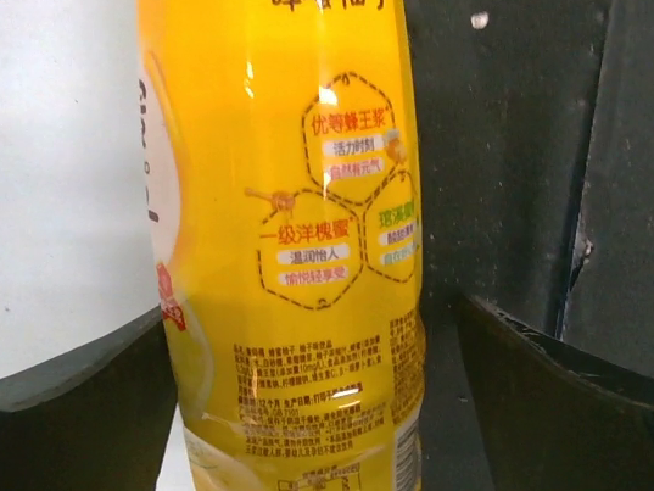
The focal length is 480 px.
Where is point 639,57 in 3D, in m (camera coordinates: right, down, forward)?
(0.077, -0.046, 0.115)

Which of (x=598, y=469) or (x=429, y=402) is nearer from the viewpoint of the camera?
(x=598, y=469)

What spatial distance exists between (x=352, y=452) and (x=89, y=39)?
0.134 metres

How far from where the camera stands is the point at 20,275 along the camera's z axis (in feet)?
0.593

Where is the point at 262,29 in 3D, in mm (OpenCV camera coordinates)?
(-11, -36, 80)

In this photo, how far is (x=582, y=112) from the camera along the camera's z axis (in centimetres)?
12.3

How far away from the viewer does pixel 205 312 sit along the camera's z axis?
0.096 meters

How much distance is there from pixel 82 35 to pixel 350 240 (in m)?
0.108

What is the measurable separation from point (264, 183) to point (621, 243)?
10.8cm

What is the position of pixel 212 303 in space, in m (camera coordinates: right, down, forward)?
(-0.023, 0.012, 0.095)

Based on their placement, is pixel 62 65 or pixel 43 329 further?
pixel 43 329

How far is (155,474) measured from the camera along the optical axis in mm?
117

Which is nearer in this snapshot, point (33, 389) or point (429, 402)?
point (33, 389)

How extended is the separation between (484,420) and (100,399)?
0.091 meters

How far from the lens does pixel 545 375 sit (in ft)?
0.285

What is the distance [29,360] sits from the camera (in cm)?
20.0

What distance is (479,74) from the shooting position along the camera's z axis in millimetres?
124

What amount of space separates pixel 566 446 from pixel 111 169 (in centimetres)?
14.8

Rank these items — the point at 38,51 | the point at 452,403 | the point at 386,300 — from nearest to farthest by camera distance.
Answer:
the point at 386,300 < the point at 38,51 < the point at 452,403

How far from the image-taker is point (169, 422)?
0.128m

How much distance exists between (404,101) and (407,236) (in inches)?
1.06

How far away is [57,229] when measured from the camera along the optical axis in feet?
0.555

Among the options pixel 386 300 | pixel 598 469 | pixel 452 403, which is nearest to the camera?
pixel 598 469
